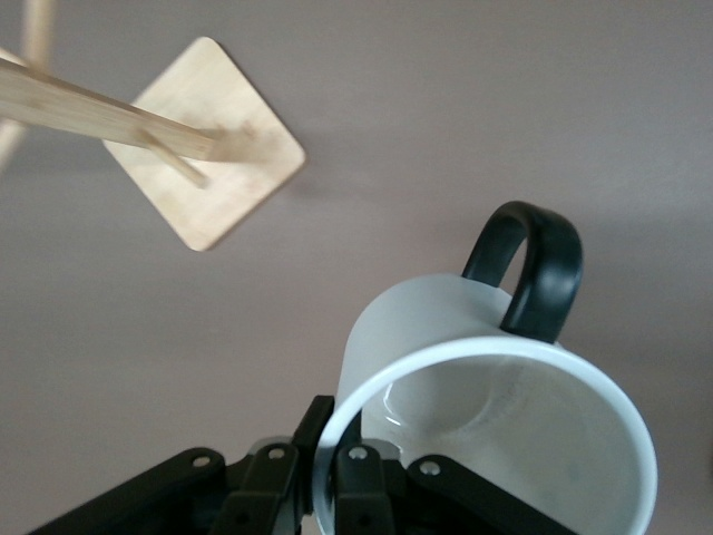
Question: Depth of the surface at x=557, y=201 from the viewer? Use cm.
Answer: 43 cm.

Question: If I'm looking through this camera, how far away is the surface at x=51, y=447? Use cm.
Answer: 53 cm.

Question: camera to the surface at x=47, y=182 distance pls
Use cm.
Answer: 48 cm.

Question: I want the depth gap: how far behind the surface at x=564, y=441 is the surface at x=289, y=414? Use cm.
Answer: 35 cm.

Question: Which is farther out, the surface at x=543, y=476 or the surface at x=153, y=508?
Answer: The surface at x=543, y=476.

